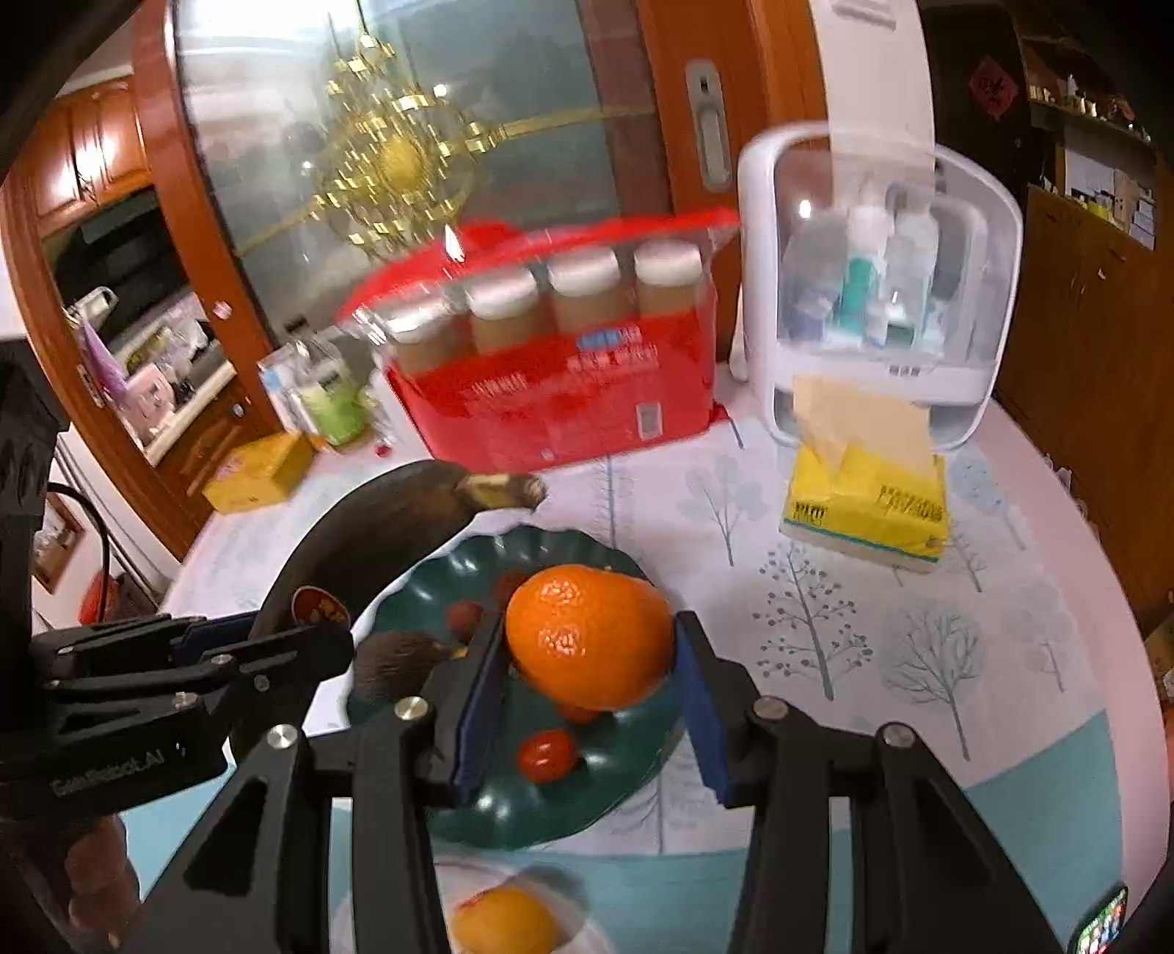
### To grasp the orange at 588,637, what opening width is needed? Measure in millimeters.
44

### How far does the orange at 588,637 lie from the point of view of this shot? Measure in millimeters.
104

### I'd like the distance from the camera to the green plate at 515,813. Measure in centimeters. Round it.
21

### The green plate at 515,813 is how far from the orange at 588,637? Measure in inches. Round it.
7

